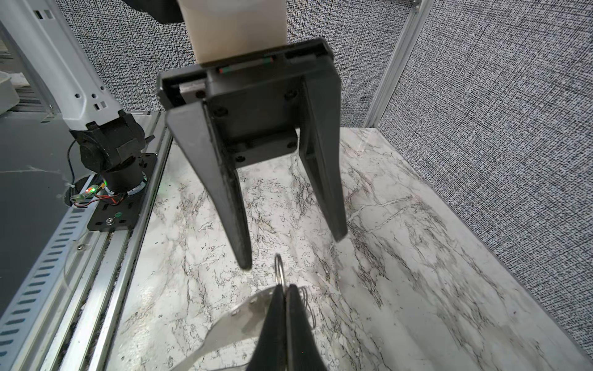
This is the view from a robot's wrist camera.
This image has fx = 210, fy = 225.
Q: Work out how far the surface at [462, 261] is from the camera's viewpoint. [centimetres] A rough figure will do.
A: 43 centimetres.
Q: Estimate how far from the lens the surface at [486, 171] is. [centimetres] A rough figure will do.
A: 50 centimetres or so.
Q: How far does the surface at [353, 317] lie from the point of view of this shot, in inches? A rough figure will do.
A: It's 13 inches away.
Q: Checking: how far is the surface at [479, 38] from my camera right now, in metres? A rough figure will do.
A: The surface at [479, 38] sits about 0.50 metres away.
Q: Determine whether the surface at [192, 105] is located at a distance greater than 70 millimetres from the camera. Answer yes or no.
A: yes
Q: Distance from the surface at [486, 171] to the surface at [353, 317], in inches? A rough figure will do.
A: Approximately 19 inches.
